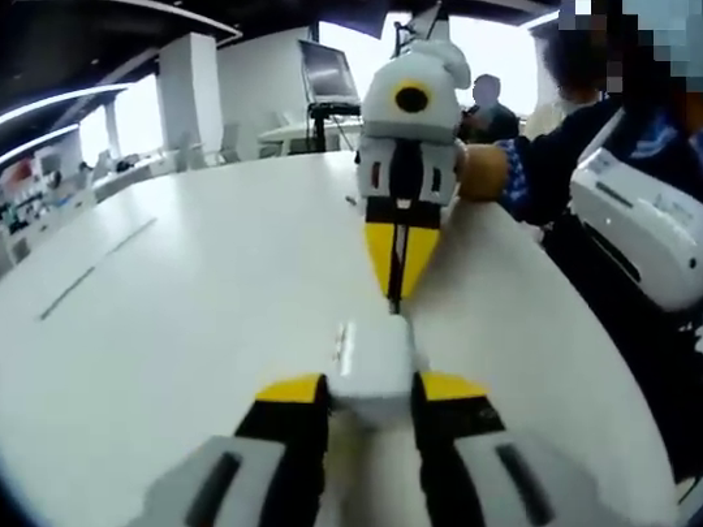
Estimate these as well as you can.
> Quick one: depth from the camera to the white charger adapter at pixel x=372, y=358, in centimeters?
approx. 10.8 cm
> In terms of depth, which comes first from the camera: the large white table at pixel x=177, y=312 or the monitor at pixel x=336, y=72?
the large white table
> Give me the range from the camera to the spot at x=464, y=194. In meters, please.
approx. 0.348 m
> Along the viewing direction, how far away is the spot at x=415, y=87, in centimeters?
approx. 15.5 cm
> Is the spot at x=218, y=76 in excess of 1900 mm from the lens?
yep
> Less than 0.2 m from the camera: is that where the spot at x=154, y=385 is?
yep
